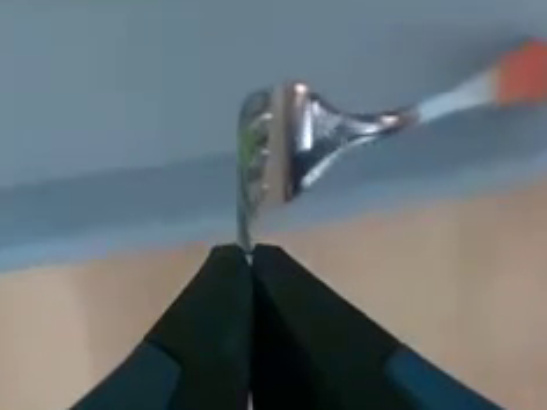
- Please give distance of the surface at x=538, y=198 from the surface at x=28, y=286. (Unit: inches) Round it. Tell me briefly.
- Measured in 3D, the distance from the surface at x=538, y=198 to the surface at x=28, y=286 is 7 in.
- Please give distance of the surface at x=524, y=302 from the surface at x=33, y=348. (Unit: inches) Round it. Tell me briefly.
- Measured in 3D, the distance from the surface at x=524, y=302 to the surface at x=33, y=348 is 7 in.
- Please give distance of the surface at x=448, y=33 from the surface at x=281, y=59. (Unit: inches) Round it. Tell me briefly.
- Measured in 3D, the distance from the surface at x=448, y=33 to the surface at x=281, y=59 is 2 in.
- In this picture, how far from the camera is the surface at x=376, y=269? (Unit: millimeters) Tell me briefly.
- The distance between the lens and the surface at x=376, y=269 is 287 mm.
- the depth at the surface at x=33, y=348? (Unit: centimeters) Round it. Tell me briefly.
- The estimated depth of the surface at x=33, y=348 from the camera is 27 cm.
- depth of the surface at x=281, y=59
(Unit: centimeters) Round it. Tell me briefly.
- The surface at x=281, y=59 appears at a camera distance of 25 cm.
